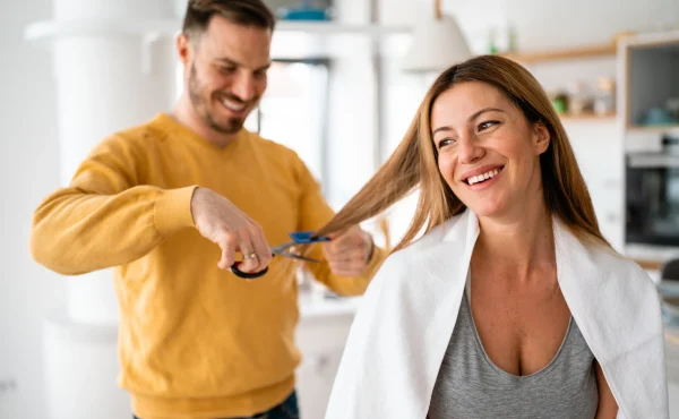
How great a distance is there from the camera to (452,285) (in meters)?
1.36

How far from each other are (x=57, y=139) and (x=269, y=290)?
7.73 ft

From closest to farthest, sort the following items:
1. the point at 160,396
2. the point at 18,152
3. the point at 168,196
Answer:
the point at 168,196
the point at 160,396
the point at 18,152

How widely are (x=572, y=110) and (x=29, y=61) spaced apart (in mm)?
3284

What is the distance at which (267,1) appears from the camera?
6293 mm

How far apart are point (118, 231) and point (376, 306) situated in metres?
0.47

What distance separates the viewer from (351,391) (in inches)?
52.1

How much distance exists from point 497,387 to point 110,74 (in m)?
2.13

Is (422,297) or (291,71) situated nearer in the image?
(422,297)

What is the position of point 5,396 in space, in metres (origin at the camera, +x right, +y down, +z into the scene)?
(-1.63, 0.91, 3.74)

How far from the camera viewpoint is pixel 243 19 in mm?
1698

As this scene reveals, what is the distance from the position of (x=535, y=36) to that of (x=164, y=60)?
3.14 metres

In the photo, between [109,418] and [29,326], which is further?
[29,326]

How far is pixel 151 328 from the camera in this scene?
1638mm

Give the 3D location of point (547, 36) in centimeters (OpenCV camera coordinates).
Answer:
(142, -118, 526)

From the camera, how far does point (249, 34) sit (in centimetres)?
170

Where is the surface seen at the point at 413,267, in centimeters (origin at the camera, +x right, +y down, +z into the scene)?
(13, 10, 137)

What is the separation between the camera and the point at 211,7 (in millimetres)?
1706

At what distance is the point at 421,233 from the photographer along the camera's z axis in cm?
161

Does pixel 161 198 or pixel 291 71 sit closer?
pixel 161 198

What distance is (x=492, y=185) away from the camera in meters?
1.33

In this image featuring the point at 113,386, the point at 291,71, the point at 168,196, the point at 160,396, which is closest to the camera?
the point at 168,196

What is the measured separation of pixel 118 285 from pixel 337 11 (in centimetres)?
480
